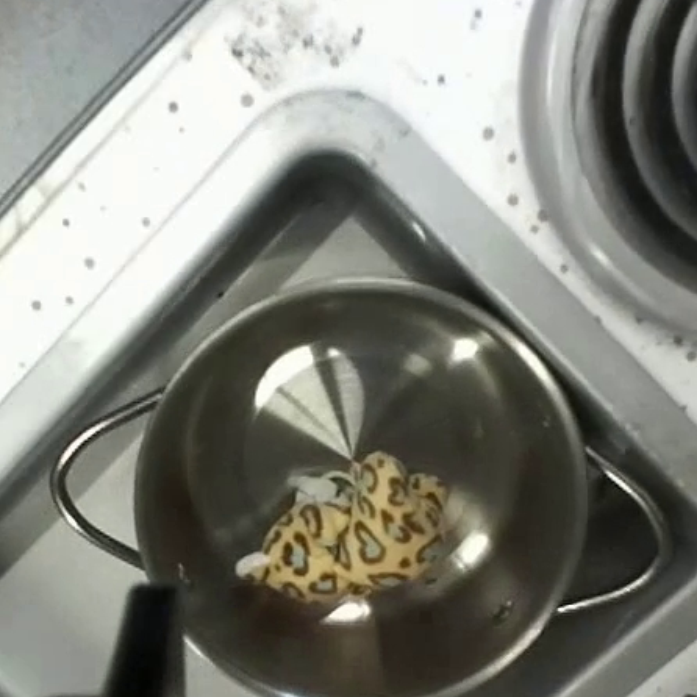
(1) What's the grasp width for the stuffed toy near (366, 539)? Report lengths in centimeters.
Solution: 4.1 centimeters
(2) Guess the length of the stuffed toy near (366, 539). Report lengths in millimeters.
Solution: 67 millimeters
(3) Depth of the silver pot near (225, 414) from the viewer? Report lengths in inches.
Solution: 13.1 inches
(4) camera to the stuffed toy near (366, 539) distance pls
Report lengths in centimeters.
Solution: 33.9 centimeters
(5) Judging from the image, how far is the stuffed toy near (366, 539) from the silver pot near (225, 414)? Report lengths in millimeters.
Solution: 56 millimeters
